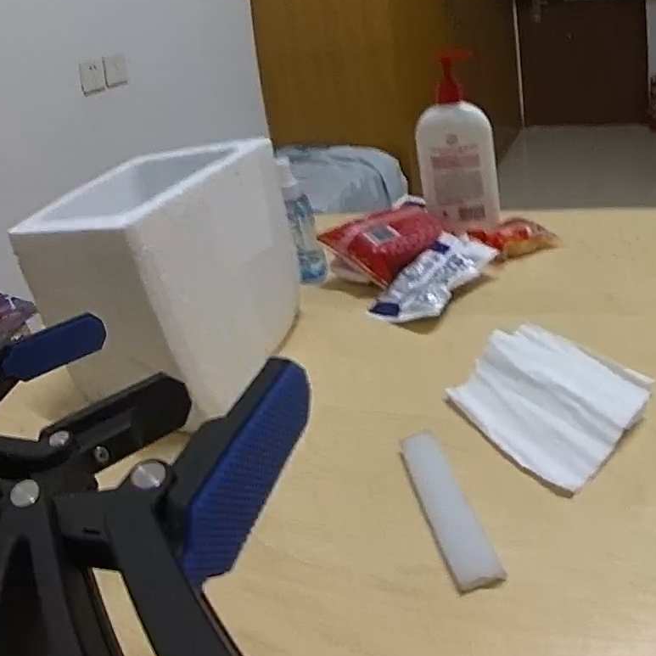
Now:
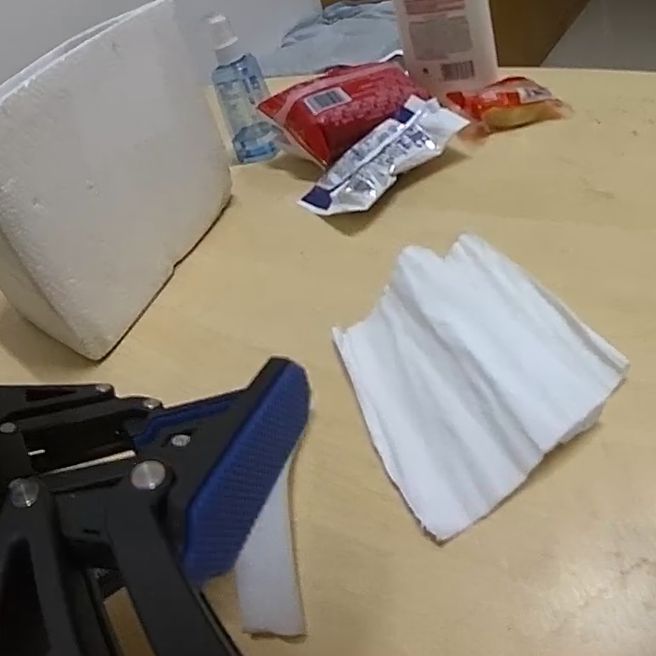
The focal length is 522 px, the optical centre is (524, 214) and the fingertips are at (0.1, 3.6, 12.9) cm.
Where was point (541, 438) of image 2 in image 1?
[620, 422]
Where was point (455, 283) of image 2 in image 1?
[533, 349]
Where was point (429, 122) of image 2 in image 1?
[466, 252]
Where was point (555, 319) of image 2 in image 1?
[600, 366]
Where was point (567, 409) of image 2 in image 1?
[630, 406]
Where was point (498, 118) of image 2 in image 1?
[512, 248]
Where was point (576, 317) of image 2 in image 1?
[614, 362]
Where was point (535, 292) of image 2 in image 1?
[581, 352]
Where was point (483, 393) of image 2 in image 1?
[574, 408]
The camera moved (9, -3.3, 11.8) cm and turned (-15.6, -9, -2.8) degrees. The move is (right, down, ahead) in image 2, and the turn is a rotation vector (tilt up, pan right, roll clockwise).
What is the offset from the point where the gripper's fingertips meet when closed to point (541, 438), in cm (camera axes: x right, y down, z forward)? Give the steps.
Match in image 1: (620, 422)
Lens distortion: large, but it has little effect on this depth
Without the rotation = (620, 422) rotated by (15.6, 9, 2.8) degrees = (692, 281)
Parallax in y = 281 - 438 = -157 px
Pixels from centre = 281 - 214 = 67 px
Depth = (focal length * move down - pixels from centre * move ahead) / parallax = (522 * (-3.3) - 67 * 11.8) / (-157) = (-1722.6 - 790.6) / (-157) = -2513.2 / (-157) = 16.0 cm
Right of the camera ~ 0.5 cm
Down from the camera ~ 7.4 cm
Offset = (right, down, depth) - fingertips = (0.5, 7.4, 16.0) - (0.1, 3.6, 12.9) = (0.4, 3.8, 3.1) cm
Is that point where the fingertips would close? no
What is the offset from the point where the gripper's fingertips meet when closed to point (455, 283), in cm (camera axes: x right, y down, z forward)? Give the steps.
Match in image 1: (533, 349)
Lens distortion: small
Without the rotation = (533, 349) rotated by (15.6, 9, 2.8) degrees = (612, 207)
Parallax in x = 612 - 455 = 157 px
Pixels from centre = 612 - 524 = 88 px
Depth = (focal length * move right - pixels from centre * move ahead) / parallax = (522 * 9 - 88 * 11.8) / 157 = (4698 - 1038.4) / 157 = 3659.6 / 157 = 23.3 cm
Right of the camera = (x - centre x) * depth / focal length = (455 - 524) * 23.3 / 522 = -3.1 cm
Down from the camera = (y - centre y) * depth / focal length = (283 - 214) * 23.3 / 522 = 3.1 cm
Offset = (right, down, depth) - fingertips = (-3.1, 3.1, 23.3) - (0.1, 3.6, 12.9) = (-3.2, -0.5, 10.4) cm
Is that point where the fingertips would close? no
